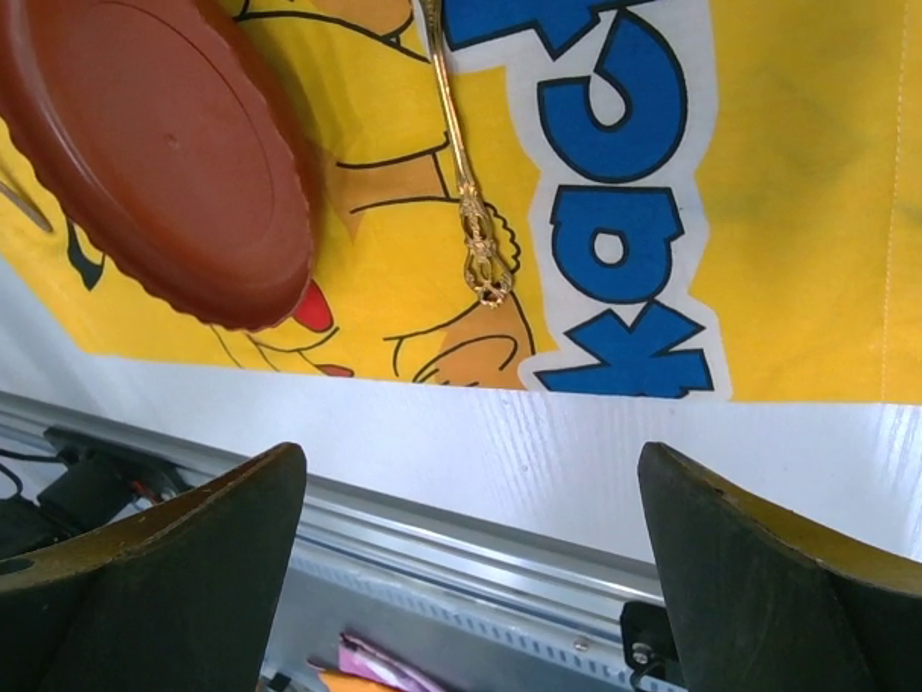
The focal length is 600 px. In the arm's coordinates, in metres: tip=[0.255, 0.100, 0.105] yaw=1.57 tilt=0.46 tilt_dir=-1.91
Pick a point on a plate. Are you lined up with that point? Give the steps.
Plate: at (146, 113)
Going straight down, the gripper lands at: (583, 270)
Gap right in the image ~ -0.196 m
Gap up in the image ~ 0.027 m
Image right, in the arm's axes = (cos(yaw), sin(yaw)) = (cos(1.57), sin(1.57)) = (0.001, 1.000)
Image up, in the arm's axes = (-sin(yaw), cos(yaw)) = (-1.000, 0.001)
Move = gap right * image right + gap up * image up = -0.196 * (0.001, 1.000) + 0.027 * (-1.000, 0.001) = (-0.027, -0.196) m
Goal = tip + move = (0.255, 0.100) + (-0.027, -0.196) = (0.228, -0.096) m
Length of the move = sqrt((-0.027)**2 + (-0.196)**2) = 0.198 m
Lined up (within 0.02 m)? 0.198 >= 0.02, so no
